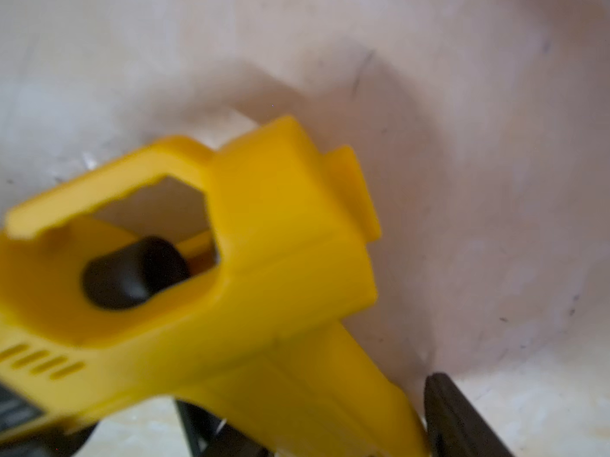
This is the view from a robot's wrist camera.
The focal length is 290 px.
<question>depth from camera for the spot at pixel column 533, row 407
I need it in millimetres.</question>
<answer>104 mm</answer>
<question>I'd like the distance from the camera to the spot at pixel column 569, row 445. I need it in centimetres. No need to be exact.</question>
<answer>11 cm</answer>
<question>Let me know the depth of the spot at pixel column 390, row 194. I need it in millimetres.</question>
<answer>72 mm</answer>
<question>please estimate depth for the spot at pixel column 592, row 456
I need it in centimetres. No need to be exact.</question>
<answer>12 cm</answer>
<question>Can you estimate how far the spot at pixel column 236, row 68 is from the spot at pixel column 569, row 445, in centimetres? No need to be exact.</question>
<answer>19 cm</answer>
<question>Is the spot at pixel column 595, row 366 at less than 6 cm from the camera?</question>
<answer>No</answer>
